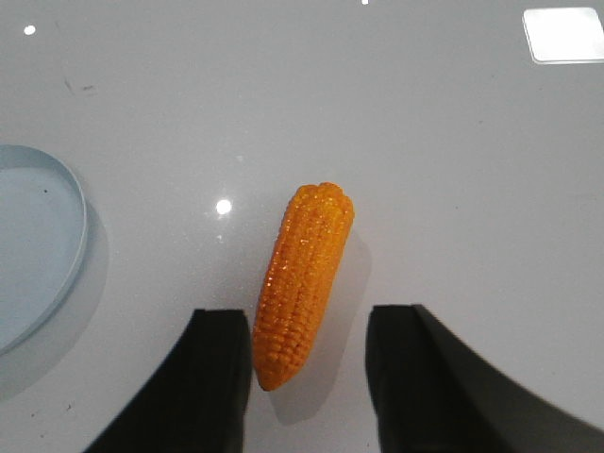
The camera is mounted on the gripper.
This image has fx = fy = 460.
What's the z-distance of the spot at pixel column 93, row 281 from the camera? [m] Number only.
0.343
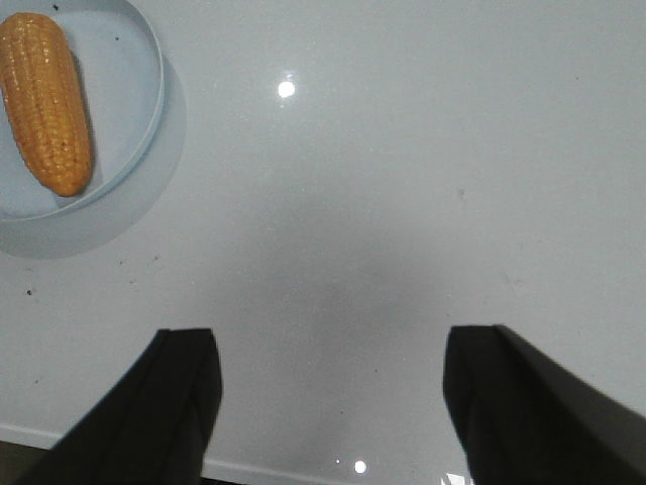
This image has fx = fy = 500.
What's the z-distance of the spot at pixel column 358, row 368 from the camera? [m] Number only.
0.297
